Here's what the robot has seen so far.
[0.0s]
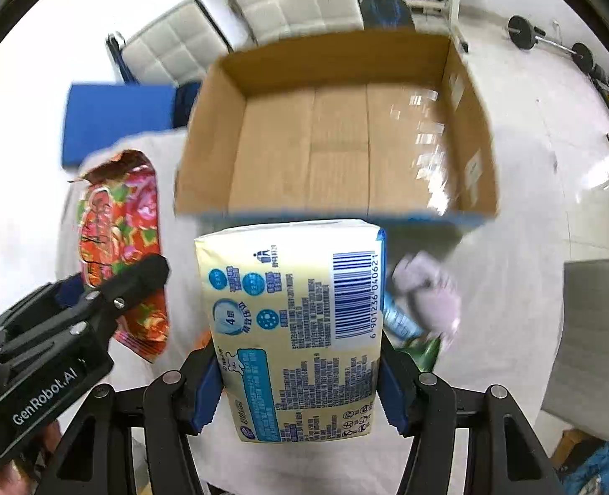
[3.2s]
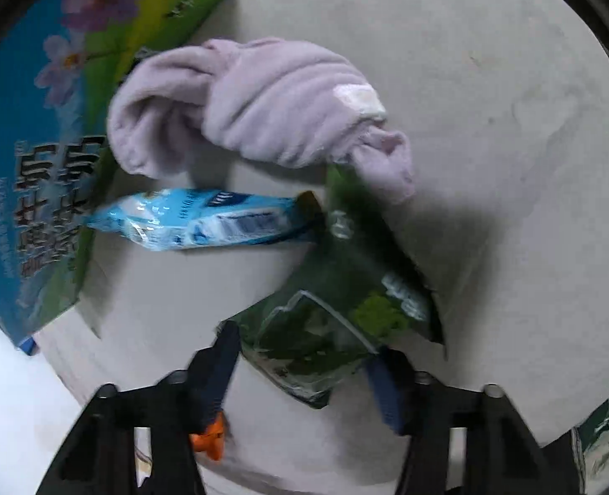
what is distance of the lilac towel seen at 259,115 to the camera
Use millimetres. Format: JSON {"estimate_mm": 75}
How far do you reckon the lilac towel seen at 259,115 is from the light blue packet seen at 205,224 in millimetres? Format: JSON {"estimate_mm": 54}
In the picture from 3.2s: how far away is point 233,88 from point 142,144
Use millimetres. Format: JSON {"estimate_mm": 45}
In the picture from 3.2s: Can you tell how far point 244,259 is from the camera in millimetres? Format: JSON {"estimate_mm": 130}
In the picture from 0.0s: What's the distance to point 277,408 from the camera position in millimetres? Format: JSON {"estimate_mm": 87}
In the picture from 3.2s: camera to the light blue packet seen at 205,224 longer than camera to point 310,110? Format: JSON {"estimate": true}
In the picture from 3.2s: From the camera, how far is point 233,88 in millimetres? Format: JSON {"estimate_mm": 72}
